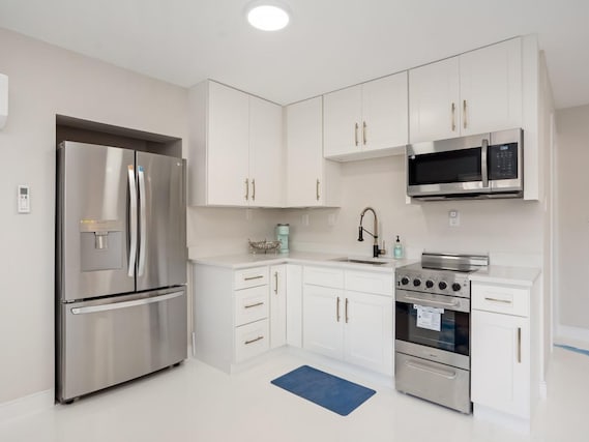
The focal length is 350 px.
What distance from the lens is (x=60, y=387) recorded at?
240 centimetres

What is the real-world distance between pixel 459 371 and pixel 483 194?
3.99 feet

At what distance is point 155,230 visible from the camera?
9.15ft

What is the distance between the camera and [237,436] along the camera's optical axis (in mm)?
2064

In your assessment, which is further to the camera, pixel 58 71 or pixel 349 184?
pixel 349 184

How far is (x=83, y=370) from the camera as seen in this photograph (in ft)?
7.93

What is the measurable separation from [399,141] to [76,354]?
2.87 meters

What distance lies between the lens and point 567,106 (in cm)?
363

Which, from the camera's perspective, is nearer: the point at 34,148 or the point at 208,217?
the point at 34,148

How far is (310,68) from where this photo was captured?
2.82m

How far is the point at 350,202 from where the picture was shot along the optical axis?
3.61 metres

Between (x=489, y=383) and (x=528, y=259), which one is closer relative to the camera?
(x=489, y=383)

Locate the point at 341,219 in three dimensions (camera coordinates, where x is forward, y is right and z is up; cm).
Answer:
(368, 50, 1)

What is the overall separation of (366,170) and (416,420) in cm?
219

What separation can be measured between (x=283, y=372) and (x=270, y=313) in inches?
20.0

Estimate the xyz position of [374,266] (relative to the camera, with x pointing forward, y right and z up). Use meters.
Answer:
(2.66, 0.61, -0.35)

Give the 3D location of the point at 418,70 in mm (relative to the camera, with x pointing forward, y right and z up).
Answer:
(2735, 983, 1186)

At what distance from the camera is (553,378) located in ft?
9.09

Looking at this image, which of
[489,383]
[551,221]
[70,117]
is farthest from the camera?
[551,221]

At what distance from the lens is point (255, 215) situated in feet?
12.8

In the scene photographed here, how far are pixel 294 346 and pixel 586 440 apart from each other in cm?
211

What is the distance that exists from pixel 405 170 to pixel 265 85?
1.47 meters

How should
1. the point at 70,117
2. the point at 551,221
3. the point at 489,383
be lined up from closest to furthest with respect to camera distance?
1. the point at 489,383
2. the point at 70,117
3. the point at 551,221
